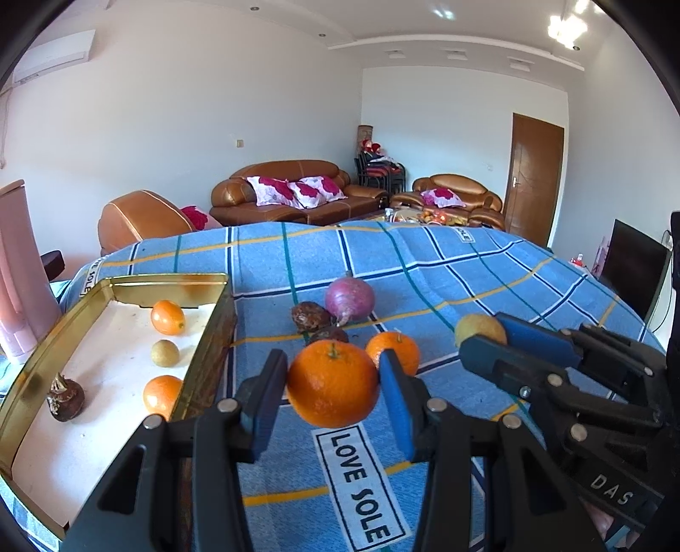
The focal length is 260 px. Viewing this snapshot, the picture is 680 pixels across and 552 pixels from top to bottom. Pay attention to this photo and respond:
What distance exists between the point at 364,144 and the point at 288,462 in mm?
4311

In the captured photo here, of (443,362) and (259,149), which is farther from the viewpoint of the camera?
(259,149)

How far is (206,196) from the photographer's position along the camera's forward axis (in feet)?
7.605

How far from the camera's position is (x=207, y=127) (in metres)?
1.993

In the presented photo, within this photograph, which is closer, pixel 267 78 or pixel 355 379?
pixel 355 379

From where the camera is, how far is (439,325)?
274mm

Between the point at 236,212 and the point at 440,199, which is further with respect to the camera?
the point at 440,199

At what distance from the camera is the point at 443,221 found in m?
1.801

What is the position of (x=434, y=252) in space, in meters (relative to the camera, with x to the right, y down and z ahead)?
(0.160, -0.059, 0.381)

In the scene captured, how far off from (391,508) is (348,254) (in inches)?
11.61

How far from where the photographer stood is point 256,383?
0.297 feet

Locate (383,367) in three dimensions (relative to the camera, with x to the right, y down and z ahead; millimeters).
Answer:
(22, 33, 107)

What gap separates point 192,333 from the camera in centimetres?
24.0

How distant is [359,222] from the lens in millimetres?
388

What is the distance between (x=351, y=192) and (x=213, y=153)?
182.2 cm

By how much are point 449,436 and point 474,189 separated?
12.793ft

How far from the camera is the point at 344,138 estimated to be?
12.027 feet
